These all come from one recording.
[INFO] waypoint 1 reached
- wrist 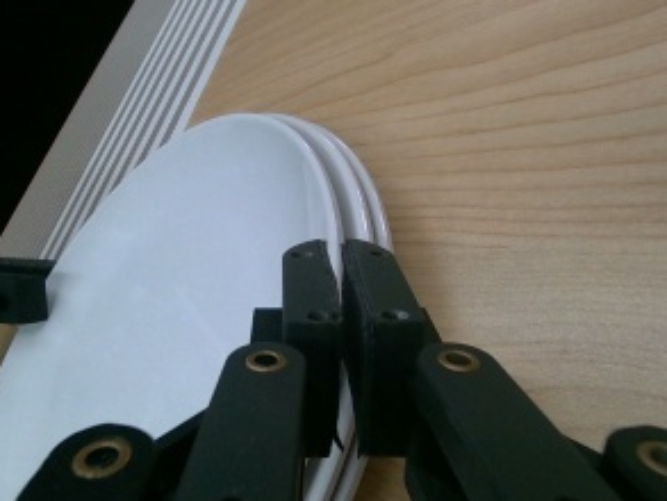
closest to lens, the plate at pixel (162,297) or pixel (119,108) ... plate at pixel (162,297)
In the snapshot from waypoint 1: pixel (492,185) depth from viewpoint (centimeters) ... 14.0
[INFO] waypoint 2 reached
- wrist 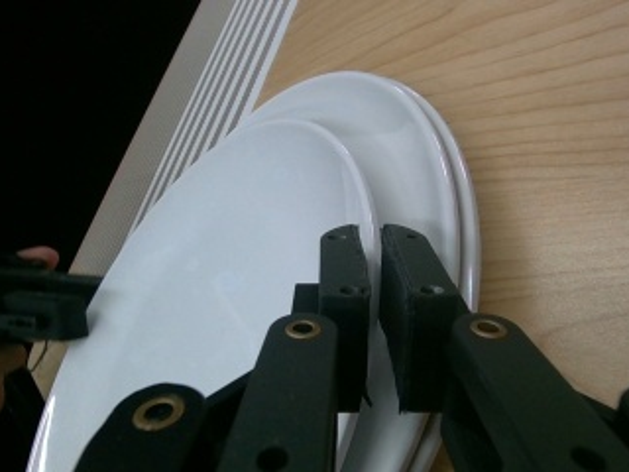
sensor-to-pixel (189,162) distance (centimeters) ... 34.4
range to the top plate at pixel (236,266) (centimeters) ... 19.6
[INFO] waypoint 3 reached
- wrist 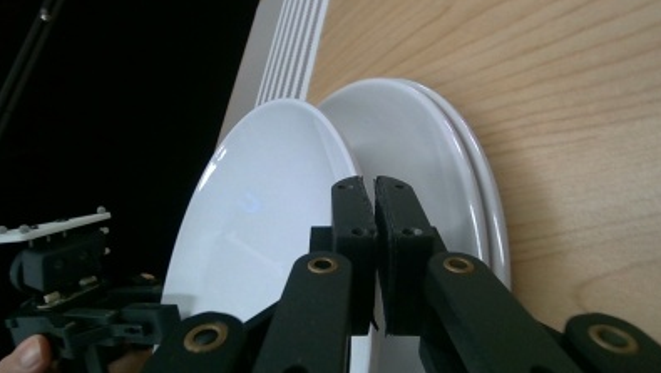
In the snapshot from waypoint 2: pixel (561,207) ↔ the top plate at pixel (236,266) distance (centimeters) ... 13.4
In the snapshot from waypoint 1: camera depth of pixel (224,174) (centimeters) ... 19.9
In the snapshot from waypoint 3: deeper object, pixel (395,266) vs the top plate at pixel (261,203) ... top plate at pixel (261,203)
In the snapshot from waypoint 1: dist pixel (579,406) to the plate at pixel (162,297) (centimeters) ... 15.6
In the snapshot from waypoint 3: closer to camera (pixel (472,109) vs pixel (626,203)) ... pixel (626,203)
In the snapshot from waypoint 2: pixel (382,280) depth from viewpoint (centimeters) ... 9.4
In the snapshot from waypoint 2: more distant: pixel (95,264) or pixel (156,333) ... pixel (95,264)
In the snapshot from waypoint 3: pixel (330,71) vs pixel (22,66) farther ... pixel (22,66)
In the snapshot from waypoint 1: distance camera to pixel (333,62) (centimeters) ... 22.3
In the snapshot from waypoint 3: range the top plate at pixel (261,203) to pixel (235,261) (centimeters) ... 4.1
